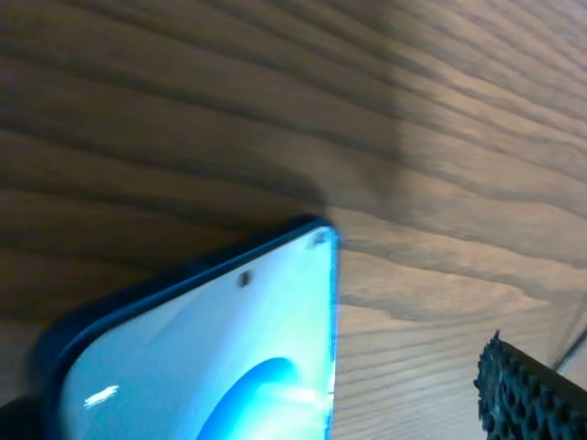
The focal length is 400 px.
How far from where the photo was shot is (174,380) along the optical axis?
3.14 inches

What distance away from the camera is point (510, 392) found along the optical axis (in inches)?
3.10

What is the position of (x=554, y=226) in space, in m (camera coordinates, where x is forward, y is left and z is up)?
(0.181, -0.124, -0.003)

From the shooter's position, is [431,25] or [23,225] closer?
[23,225]

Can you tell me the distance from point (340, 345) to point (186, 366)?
6.3 cm

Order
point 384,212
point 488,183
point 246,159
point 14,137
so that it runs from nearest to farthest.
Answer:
point 14,137, point 246,159, point 384,212, point 488,183

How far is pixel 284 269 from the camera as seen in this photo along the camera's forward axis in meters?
0.096

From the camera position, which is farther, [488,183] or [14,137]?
[488,183]

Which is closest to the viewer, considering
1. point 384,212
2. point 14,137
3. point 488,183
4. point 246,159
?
point 14,137

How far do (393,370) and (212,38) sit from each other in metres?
0.129

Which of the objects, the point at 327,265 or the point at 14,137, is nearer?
the point at 14,137

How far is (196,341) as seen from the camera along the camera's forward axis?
82mm

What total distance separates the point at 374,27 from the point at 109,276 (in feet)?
0.295

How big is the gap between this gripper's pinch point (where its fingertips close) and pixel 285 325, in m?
0.011

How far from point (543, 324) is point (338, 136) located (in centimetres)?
17.3

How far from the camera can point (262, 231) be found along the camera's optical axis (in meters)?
0.105

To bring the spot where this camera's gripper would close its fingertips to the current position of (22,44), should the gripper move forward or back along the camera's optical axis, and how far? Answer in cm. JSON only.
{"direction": "back", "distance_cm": 2.4}

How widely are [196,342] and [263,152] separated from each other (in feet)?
0.153

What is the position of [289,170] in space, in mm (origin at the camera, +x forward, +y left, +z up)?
(103, 1, 13)

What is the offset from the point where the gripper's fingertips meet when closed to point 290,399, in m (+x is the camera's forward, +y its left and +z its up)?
(0.009, 0.005, -0.013)

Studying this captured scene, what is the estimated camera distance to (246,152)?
0.097 m

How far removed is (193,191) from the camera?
9.3cm

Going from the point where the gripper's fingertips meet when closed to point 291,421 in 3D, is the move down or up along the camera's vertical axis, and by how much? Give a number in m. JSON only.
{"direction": "down", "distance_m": 0.020}

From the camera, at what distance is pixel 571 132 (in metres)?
0.165

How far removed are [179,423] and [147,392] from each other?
0.011 meters

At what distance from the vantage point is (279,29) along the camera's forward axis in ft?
0.301

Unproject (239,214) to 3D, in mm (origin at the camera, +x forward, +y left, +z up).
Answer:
(100, 13, 1)
